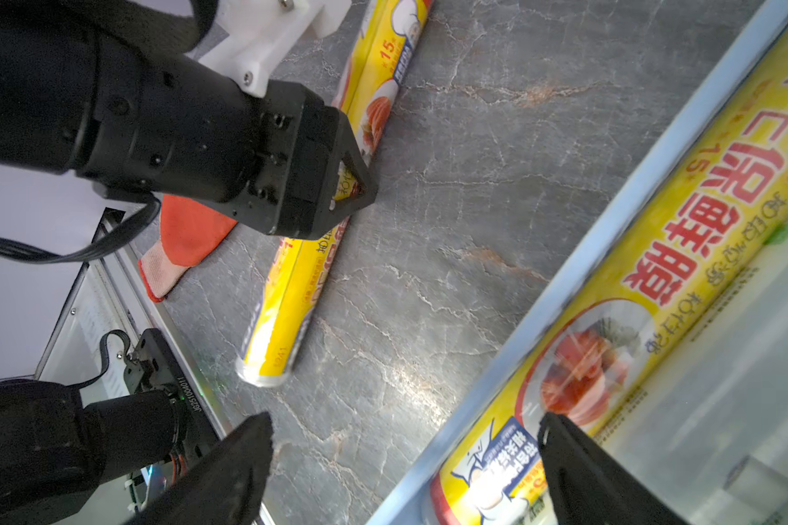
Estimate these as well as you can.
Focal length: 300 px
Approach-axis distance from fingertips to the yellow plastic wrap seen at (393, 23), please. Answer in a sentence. The fingertips would draw level with the yellow plastic wrap seen at (393, 23) after a forward move of 187 mm.
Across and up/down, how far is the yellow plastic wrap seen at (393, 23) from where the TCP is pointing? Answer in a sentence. In the wrist camera view, aligning the jaws with the yellow plastic wrap seen at (393, 23) takes a move of 8 mm left and 132 mm up.
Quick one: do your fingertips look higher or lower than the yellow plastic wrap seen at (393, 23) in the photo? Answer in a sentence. In the photo, the fingertips appear lower than the yellow plastic wrap seen at (393, 23).
